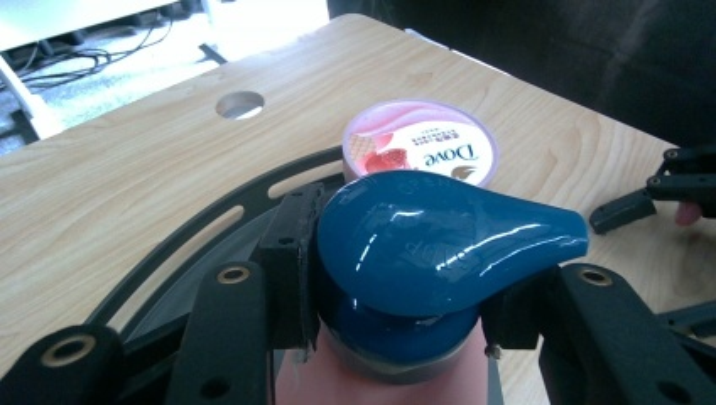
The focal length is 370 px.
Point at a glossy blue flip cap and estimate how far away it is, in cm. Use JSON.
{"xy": [431, 240], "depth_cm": 7.6}
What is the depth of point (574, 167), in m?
0.320
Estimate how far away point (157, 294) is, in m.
0.230
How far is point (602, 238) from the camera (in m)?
0.271
